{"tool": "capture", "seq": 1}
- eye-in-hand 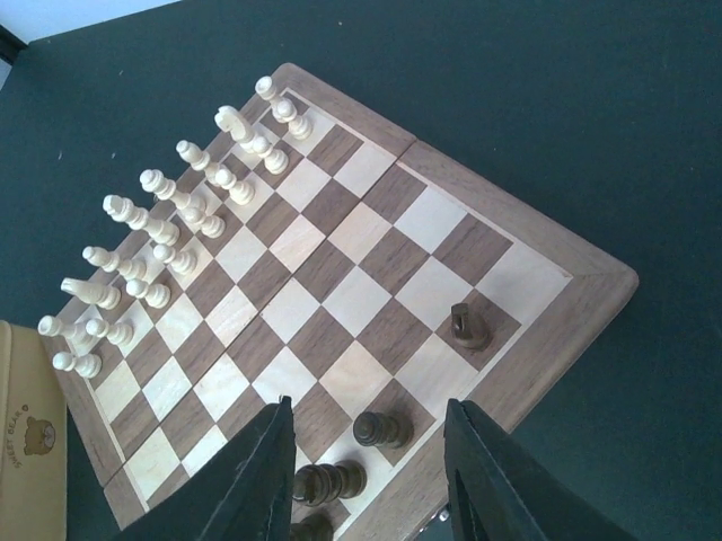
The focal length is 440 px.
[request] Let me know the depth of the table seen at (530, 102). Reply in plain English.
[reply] 276 millimetres.
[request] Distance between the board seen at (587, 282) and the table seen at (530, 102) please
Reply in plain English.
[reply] Roughly 132 millimetres.
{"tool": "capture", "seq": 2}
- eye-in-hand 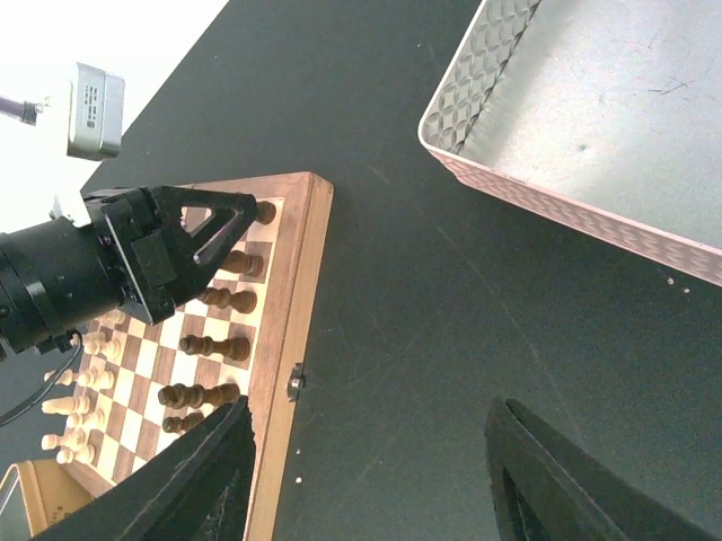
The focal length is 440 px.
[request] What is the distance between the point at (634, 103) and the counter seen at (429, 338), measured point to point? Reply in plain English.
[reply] It's about 159 millimetres.
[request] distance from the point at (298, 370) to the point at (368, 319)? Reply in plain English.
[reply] Roughly 65 millimetres in a straight line.
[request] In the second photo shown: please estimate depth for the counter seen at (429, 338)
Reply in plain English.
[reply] 256 millimetres from the camera.
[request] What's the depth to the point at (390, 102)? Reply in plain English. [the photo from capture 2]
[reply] I'd estimate 310 millimetres.
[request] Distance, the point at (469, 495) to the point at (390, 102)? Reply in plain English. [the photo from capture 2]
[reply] Roughly 252 millimetres in a straight line.
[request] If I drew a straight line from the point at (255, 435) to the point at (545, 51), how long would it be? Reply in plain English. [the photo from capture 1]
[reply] Looks like 306 millimetres.
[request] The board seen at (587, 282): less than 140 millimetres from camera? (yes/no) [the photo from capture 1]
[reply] no
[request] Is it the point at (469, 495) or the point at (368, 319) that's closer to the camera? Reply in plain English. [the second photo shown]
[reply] Closer: the point at (469, 495)
